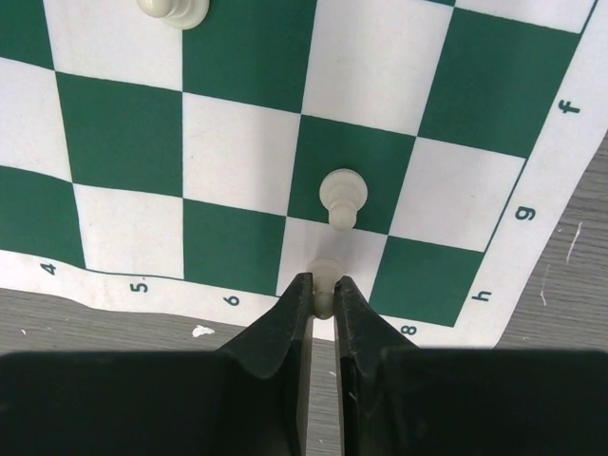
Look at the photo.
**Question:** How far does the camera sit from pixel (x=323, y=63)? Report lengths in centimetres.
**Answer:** Close to 12.0 centimetres.

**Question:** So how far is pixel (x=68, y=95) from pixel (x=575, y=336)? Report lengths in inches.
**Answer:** Estimated: 8.3 inches.

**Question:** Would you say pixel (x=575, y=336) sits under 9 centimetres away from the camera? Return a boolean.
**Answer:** false

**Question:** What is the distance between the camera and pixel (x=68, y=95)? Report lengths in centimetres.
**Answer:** Depth: 13.3 centimetres.

